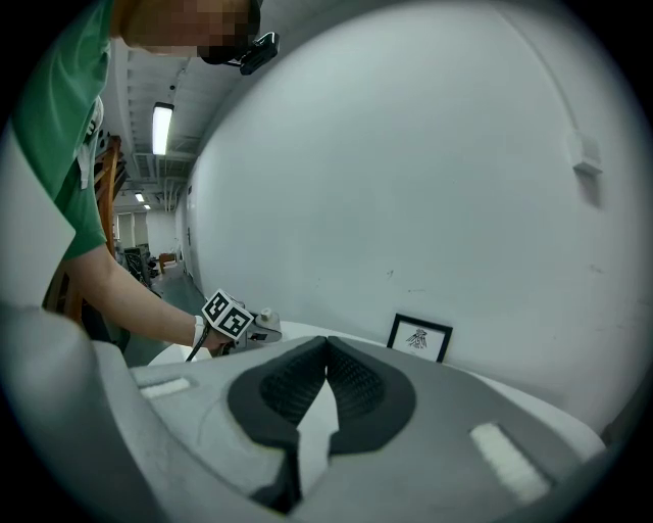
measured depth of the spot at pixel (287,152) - 55.0 cm
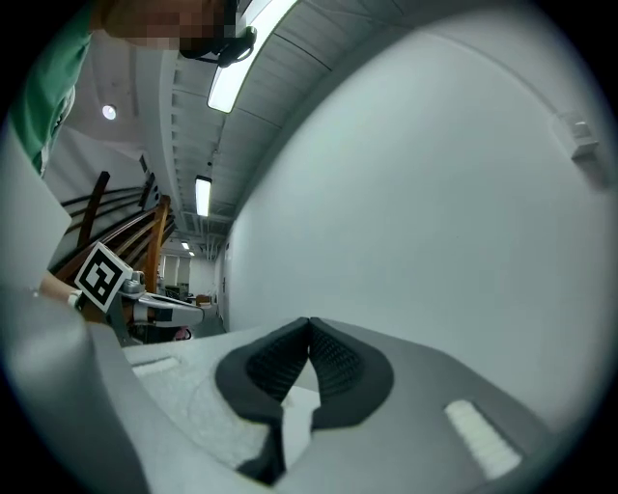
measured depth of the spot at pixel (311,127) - 75.7 cm
